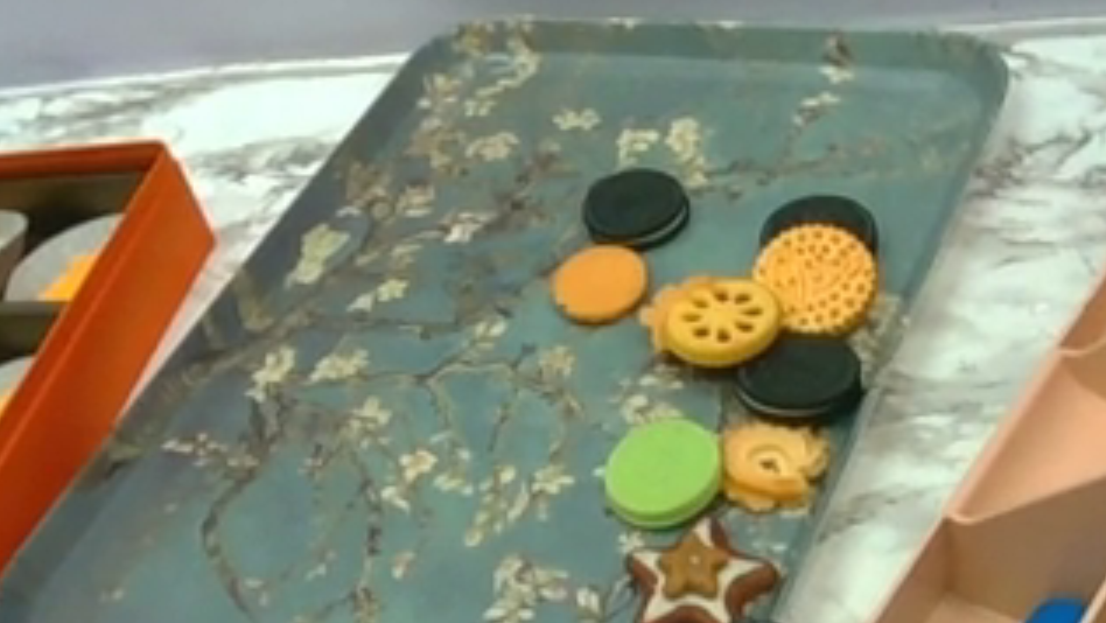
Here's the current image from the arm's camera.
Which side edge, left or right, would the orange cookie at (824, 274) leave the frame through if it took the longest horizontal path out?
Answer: left
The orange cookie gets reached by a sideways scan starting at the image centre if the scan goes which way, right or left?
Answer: right
